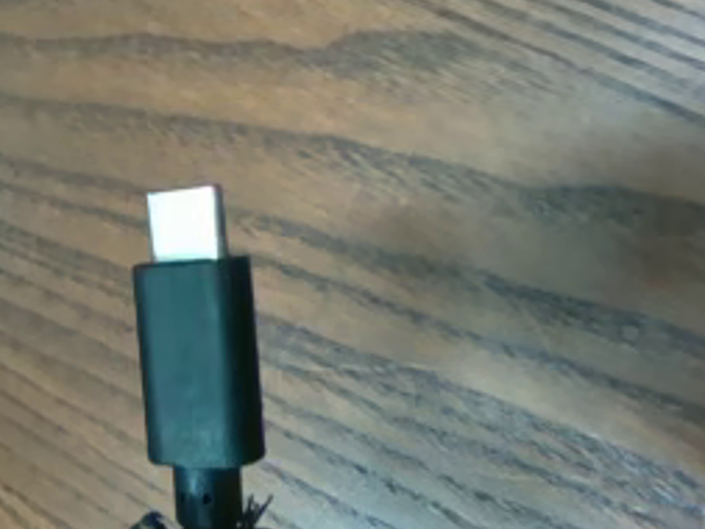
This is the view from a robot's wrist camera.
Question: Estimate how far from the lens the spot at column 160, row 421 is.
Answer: 8.9 cm

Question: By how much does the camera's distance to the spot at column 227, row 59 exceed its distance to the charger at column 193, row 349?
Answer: 7.4 cm

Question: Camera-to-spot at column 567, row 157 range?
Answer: 14.2 cm

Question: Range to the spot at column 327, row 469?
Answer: 15.7 cm

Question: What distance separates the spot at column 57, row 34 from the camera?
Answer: 17.5 cm

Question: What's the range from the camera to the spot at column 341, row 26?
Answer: 15.4 cm

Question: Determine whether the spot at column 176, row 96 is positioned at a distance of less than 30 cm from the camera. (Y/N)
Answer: Y

